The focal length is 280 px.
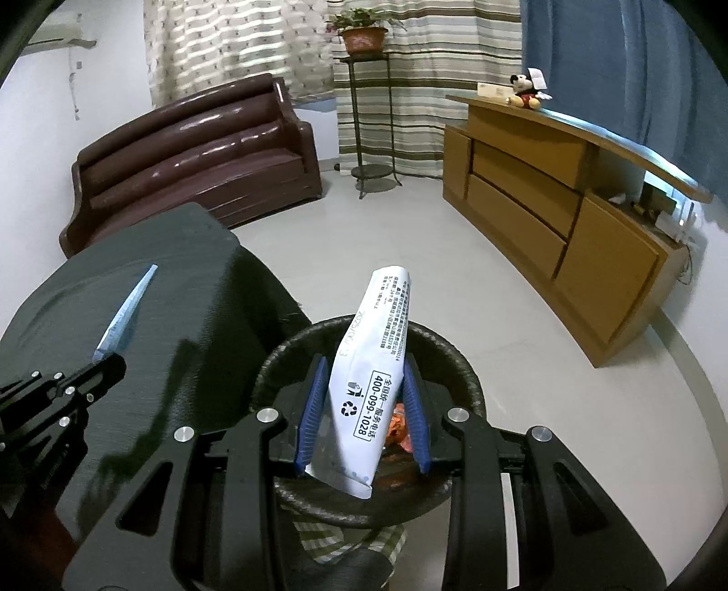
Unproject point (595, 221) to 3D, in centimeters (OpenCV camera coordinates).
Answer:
(65.5, -20.8, 57.6)

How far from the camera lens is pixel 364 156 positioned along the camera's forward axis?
6.081 feet

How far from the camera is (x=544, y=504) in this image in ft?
0.13

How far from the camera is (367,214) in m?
1.55

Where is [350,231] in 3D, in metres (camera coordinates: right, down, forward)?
(-0.077, -0.329, 1.429)

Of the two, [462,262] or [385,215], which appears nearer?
[462,262]

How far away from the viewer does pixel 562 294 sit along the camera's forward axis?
31.93 inches

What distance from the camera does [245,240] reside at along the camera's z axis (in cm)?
147.4

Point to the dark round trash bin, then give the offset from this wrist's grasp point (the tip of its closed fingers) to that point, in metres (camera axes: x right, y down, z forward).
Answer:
(291, 350), offset (-0.084, 0.027, 0.177)

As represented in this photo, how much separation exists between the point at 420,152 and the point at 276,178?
97.4 centimetres

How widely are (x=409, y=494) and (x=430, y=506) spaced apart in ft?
0.11

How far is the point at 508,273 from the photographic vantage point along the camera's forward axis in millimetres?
1071

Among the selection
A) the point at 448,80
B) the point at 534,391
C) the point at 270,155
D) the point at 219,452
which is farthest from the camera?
the point at 270,155

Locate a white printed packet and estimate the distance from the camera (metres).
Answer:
[373, 359], 0.107 metres

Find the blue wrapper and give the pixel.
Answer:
[127, 314]

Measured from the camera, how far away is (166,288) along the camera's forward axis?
0.25 m

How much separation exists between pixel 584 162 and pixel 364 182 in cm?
140.7

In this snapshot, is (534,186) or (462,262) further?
(462,262)

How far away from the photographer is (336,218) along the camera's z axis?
5.051 feet

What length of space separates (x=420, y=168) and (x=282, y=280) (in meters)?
1.28
